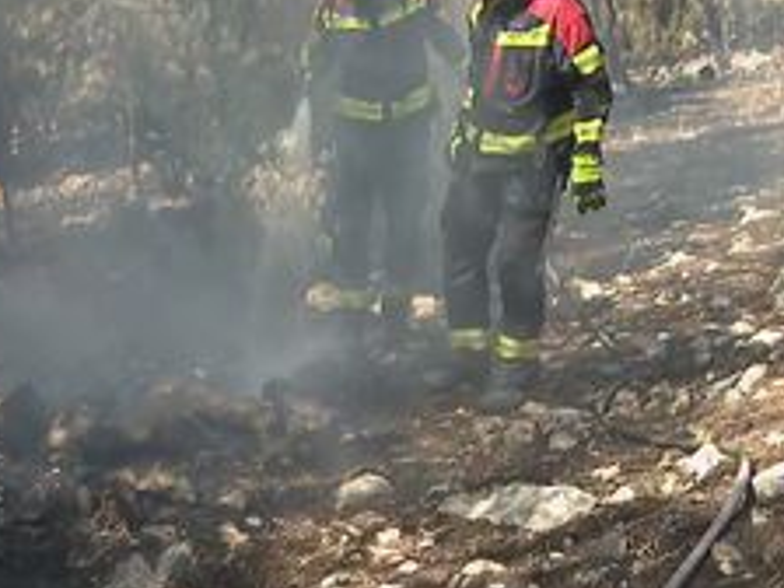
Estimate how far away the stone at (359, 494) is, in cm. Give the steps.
Opposite edges: (333, 504), (392, 483)
Physical size ≈ 20.7 cm
Apparent size = √((392 - 333)² + (504 - 483)²) = 63 px
Focal length ≈ 1420 px
Distance from the camera = focal length × physical size / apparent size = 1420 × 20.7 / 63 = 466.6 cm
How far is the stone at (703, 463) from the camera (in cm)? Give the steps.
Opposite edges: (684, 475), (721, 450)
Physical size ≈ 13.6 cm
Apparent size = √((721 - 684)² + (475 - 450)²) = 45 px
Distance from the camera = focal length × physical size / apparent size = 1420 × 13.6 / 45 = 429.2 cm
